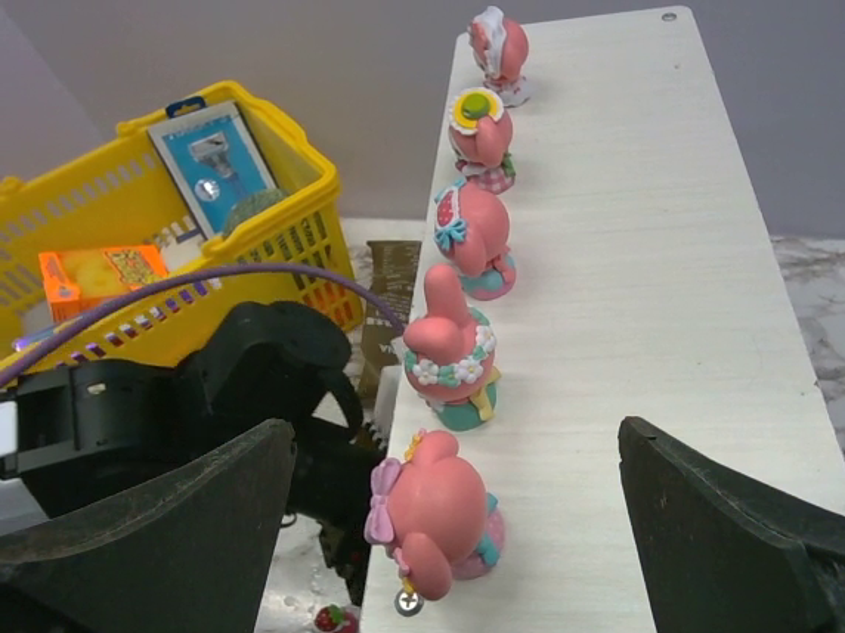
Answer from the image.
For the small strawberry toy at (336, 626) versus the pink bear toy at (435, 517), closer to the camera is the pink bear toy.
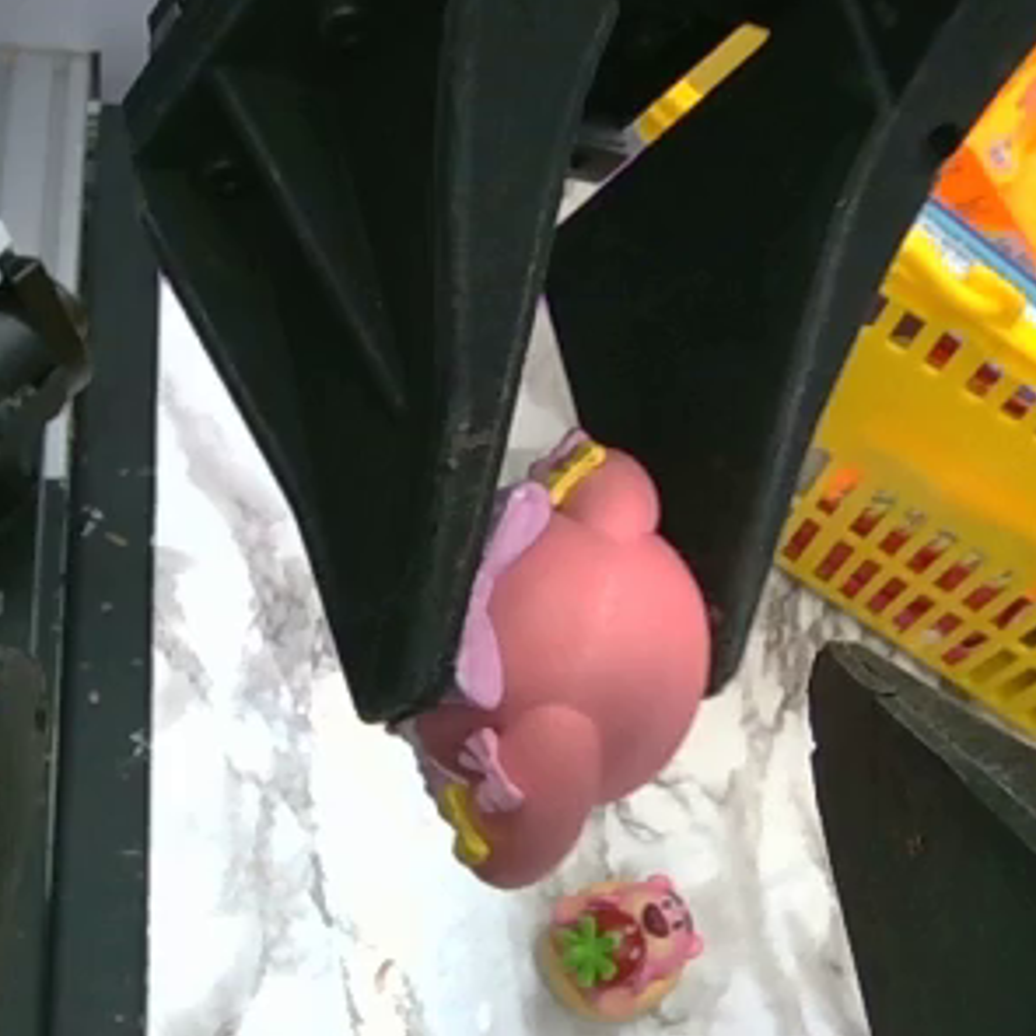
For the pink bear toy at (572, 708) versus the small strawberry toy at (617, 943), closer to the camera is the pink bear toy.
